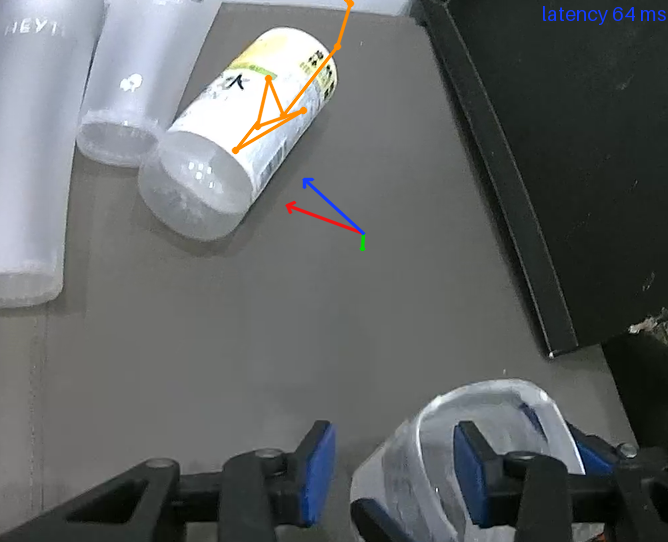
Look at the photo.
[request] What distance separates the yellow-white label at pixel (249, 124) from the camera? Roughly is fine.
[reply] Somewhere near 24cm.
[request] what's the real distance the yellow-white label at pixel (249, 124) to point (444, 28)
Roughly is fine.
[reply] About 24cm apart.
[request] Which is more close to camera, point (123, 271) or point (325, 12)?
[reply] Point (123, 271), it seems.
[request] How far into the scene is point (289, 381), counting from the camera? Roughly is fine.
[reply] Somewhere near 24cm.
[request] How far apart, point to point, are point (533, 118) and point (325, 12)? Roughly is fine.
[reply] The distance is about 19cm.
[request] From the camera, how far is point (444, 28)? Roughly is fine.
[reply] It's roughly 39cm from the lens.
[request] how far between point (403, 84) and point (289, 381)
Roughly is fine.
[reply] Somewhere around 25cm.
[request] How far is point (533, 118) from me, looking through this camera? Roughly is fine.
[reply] It's 34cm away.
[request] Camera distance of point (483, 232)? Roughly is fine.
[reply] Its depth is about 34cm.
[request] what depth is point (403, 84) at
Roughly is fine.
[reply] Around 37cm.
